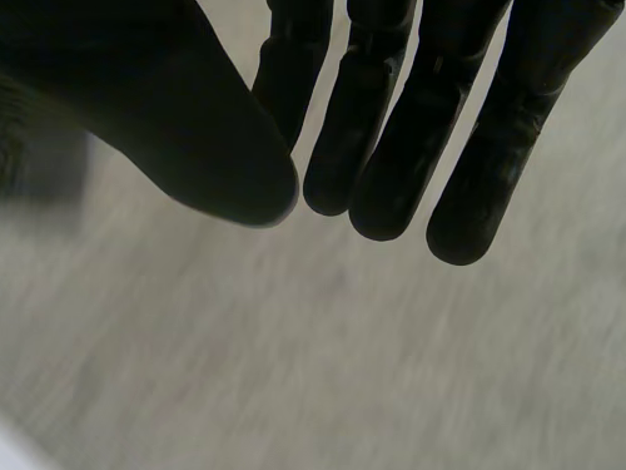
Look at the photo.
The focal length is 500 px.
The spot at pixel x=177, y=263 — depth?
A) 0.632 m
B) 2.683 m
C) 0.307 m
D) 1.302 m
A) 0.632 m
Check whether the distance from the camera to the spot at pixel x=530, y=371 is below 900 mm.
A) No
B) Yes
B) Yes
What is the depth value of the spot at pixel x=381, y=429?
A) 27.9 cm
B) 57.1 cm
B) 57.1 cm
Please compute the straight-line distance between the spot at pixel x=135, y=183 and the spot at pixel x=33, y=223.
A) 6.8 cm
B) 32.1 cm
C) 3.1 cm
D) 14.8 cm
D) 14.8 cm
